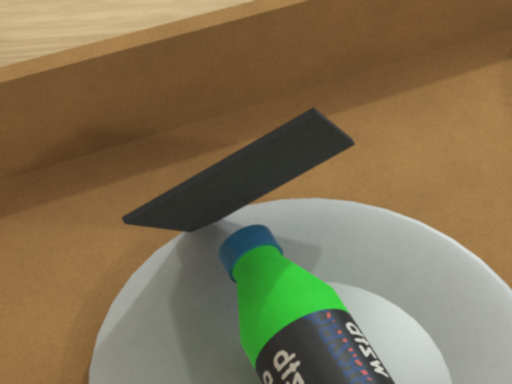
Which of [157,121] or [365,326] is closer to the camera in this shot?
[365,326]

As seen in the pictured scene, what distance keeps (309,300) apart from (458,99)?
0.238 meters

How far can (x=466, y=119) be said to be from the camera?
0.604 meters

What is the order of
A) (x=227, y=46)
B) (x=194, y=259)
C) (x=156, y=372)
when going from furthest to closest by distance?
(x=227, y=46) > (x=194, y=259) > (x=156, y=372)

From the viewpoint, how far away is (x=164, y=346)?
475 mm

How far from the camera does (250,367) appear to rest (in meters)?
0.475

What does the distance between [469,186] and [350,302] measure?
4.57 inches

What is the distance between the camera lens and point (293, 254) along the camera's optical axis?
1.695 feet

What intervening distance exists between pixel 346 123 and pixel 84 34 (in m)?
0.193

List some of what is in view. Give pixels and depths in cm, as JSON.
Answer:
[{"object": "tile", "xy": [245, 175], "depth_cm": 45.2}]

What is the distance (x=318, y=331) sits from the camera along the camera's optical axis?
42.1 centimetres

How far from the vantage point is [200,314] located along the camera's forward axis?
492 mm

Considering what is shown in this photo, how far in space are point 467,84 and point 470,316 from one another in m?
0.193

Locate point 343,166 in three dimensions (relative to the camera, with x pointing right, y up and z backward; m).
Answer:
(0.053, 0.016, -0.574)

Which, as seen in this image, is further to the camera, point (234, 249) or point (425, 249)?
point (425, 249)

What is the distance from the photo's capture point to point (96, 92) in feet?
1.776

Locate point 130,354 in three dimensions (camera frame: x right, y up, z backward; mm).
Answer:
(-62, -79, -467)

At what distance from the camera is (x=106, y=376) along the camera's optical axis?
0.456 m
